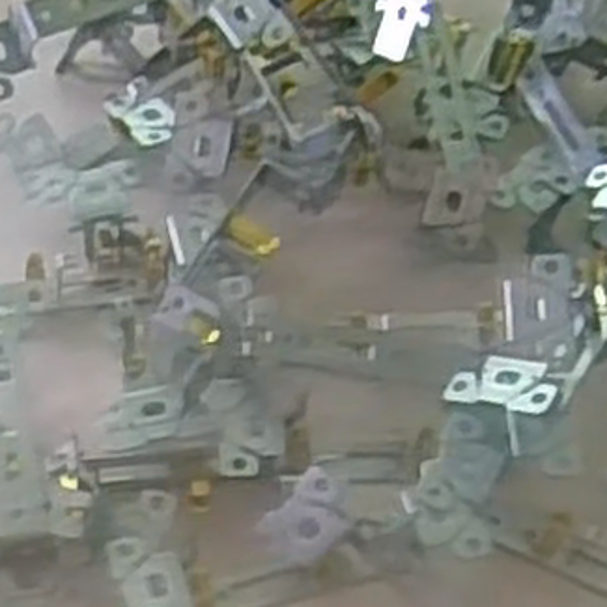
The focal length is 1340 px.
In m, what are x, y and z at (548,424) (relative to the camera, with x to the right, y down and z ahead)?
(0.073, 0.037, 0.410)

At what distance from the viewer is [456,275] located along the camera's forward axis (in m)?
0.460

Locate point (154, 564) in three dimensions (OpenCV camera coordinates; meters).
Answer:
(-0.042, 0.073, 0.369)

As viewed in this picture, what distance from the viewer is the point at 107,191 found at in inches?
17.27

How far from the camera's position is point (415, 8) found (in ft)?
1.480

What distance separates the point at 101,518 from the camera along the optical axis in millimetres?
385

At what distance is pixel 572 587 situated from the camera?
0.410 metres

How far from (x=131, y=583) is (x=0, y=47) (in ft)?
0.681

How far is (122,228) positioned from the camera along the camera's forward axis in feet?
1.430

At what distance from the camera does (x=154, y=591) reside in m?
0.367

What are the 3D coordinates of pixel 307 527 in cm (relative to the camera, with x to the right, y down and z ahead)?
(0.1, 6.3, 37.3)

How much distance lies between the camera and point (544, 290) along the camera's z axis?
1.347ft

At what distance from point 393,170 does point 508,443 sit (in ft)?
0.370

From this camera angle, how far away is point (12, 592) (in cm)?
36.9
